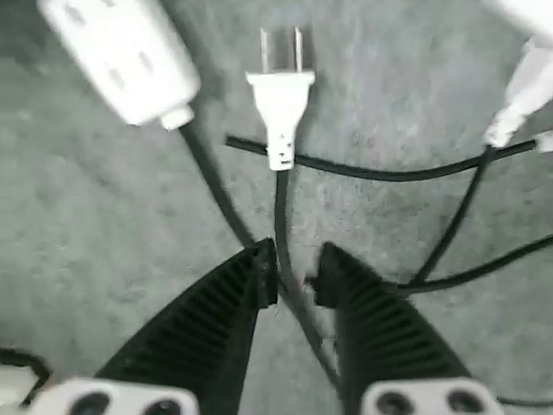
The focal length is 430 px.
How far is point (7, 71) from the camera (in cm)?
16.5
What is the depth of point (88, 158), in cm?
17.9
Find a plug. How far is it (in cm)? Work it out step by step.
Position in the image: (281, 92)
Endpoints: (255, 104), (308, 90)
Apparent size = √((308 - 255)² + (104 - 90)²) = 55 px
Real size ≈ 2.1 cm
Depth = focal length · real size / apparent size = 430 · 2.1 / 55 = 16.4 cm
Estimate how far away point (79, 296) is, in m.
0.207
